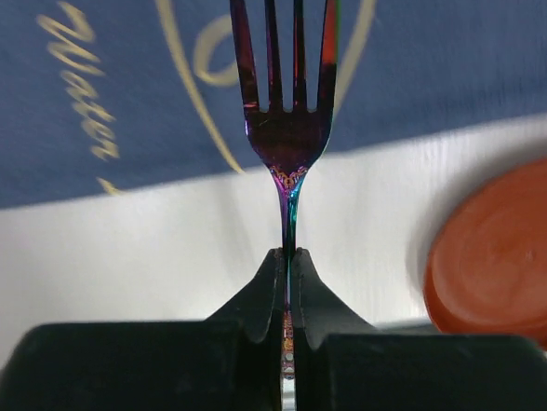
Which is more close to camera, the spot at (47, 136) or the spot at (203, 266)?
Answer: spot at (47, 136)
how far away is the spot at (239, 247) from the camera in this shot
Report lengths in millimeters.
Answer: 268
The spot at (408, 225) is how far from the camera? Report lengths in millimeters.
Answer: 255
Find out if the spot at (538, 179) is farther than 100 mm from the camera
Write 1 for yes and 0 for no.
Answer: 1
Is the spot at (436, 220) more than 200 mm from where the picture was taken? Write 1 for yes and 0 for no.
Answer: 1
